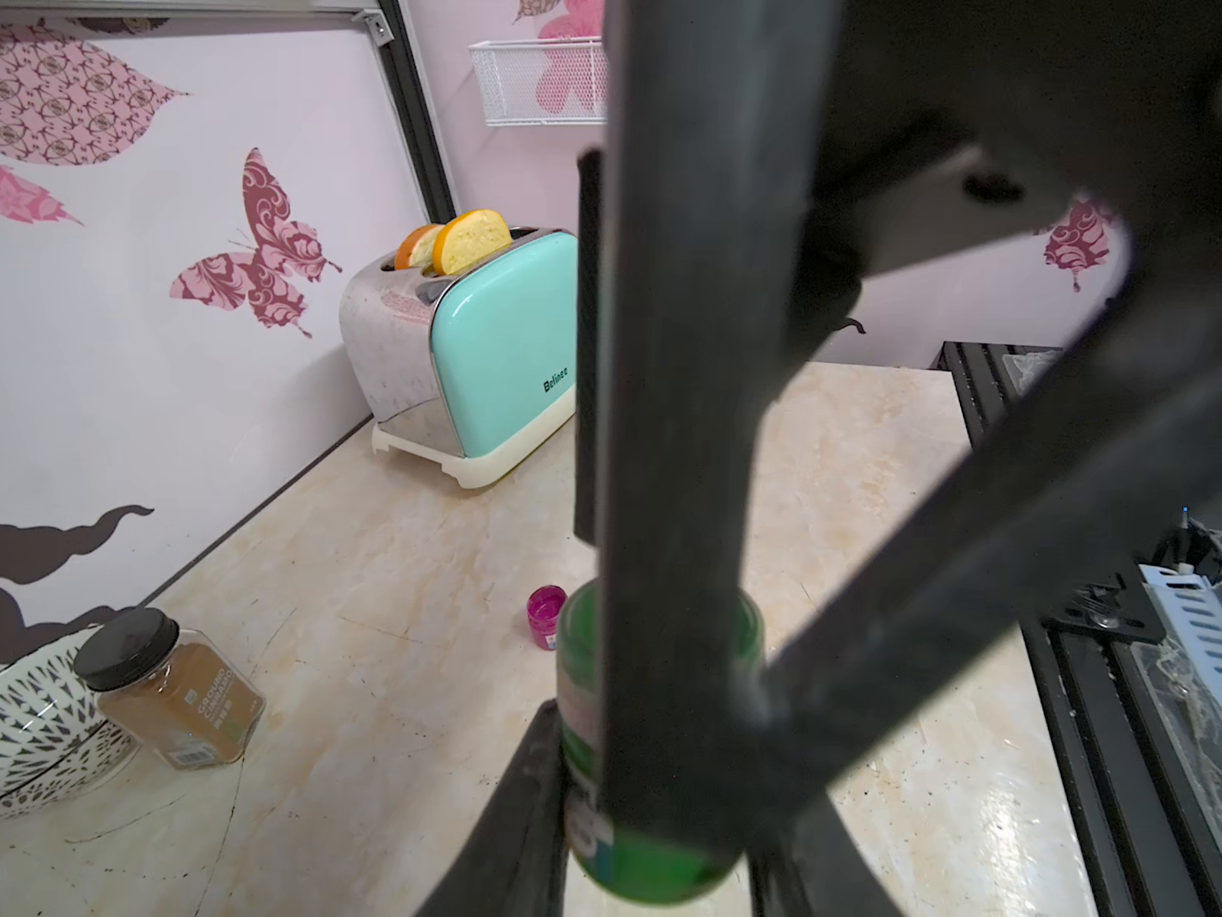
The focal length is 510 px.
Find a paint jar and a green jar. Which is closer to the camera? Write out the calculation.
Paint jar: pixel (163, 679), depth ~ 29.7 cm
Green jar: pixel (651, 870), depth ~ 7.3 cm
Comparison: 7.3 < 29.7
Answer: green jar
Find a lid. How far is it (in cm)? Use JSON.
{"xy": [127, 647], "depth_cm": 29.1}
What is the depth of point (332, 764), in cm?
33.4
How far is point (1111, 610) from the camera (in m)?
0.360
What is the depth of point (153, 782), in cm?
33.5
